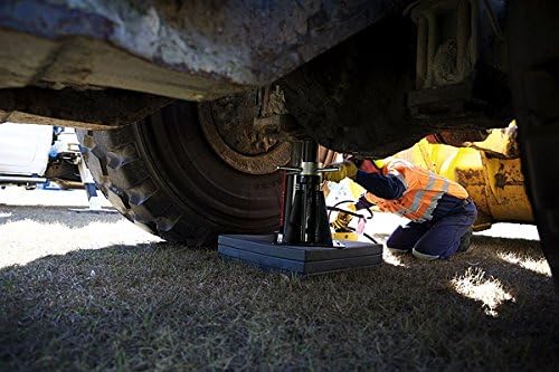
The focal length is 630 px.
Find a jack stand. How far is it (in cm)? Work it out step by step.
Location: (302, 228)
Opposite edges: (297, 274), (310, 141)
Span in the image = √((310 − 297)² + (274 − 141)²) = 134 px
Physical span ≈ 74.2 cm
Depth = focal length × physical span / span in the image = 630 × 74.2 / 134 = 348.9 cm
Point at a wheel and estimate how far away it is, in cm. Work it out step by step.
Location: (191, 171)
Opposite edges: (84, 158), (281, 180)
Span in the image = √((281 − 84)² + (180 − 158)²) = 198 px
Physical span ≈ 118.8 cm
Depth = focal length × physical span / span in the image = 630 × 118.8 / 198 = 378.0 cm
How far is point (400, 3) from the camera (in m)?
2.645
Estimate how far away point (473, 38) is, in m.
2.501
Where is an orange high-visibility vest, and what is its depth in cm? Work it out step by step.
Location: (416, 191)
Opposite edges: (367, 192), (466, 192)
Span in the image = 466 − 367 = 99 px
Physical span ≈ 75.4 cm
Depth = focal length × physical span / span in the image = 630 × 75.4 / 99 = 479.8 cm
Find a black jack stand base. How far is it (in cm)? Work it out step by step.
Location: (299, 255)
Opposite edges: (218, 249), (381, 260)
Span in the image = √((381 − 218)² + (260 − 249)²) = 163 px
Physical span ≈ 89.0 cm
Depth = focal length × physical span / span in the image = 630 × 89.0 / 163 = 344.0 cm
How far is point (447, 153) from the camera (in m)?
5.634
